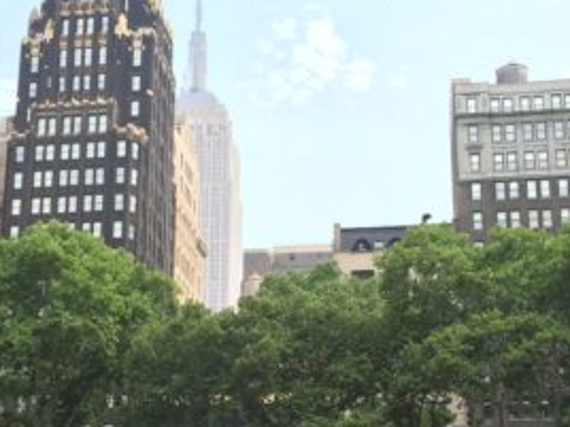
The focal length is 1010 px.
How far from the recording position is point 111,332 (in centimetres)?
5468

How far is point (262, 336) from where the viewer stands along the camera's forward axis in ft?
179

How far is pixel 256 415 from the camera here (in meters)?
55.8

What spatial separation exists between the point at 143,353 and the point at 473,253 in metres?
19.3

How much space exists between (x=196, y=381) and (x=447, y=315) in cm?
1423

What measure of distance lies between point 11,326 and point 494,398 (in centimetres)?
2635

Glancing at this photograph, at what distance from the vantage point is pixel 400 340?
5602 cm

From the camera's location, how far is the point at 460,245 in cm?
5771

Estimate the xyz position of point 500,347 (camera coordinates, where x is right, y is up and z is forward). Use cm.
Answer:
(1146, -715, 5377)

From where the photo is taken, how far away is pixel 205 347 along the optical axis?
5513 centimetres

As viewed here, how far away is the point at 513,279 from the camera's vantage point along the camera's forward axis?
55494 mm

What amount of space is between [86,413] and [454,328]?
21.9 m

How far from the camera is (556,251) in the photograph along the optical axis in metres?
55.8

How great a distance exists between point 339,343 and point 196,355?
795cm

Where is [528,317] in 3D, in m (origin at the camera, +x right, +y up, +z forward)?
(12.65, -5.45, 52.82)

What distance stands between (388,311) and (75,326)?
17134 millimetres

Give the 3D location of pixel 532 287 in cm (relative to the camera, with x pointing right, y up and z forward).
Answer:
(1364, -414, 5609)

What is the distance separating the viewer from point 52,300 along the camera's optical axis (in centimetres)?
5496
